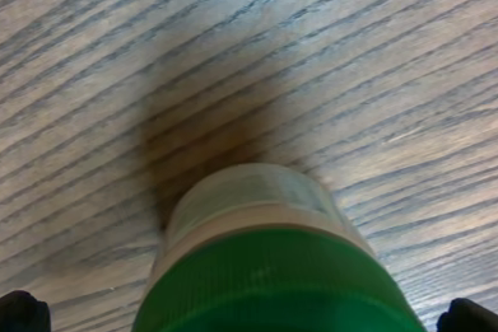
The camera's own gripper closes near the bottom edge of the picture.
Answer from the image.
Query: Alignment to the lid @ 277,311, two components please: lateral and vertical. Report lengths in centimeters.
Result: Right 0.7 centimetres / up 2.1 centimetres.
